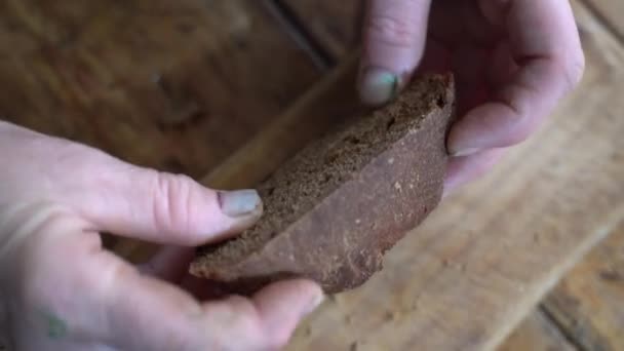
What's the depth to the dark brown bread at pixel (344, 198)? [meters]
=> Estimated at 0.368 meters.
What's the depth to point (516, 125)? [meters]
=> Estimated at 0.417 meters.
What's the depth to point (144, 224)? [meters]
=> Estimated at 0.367 meters.
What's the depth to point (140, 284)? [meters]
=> Estimated at 0.349 meters.
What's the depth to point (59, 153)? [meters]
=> Estimated at 0.368 meters.
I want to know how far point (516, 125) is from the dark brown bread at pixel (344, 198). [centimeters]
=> Approximately 9.1 centimeters.
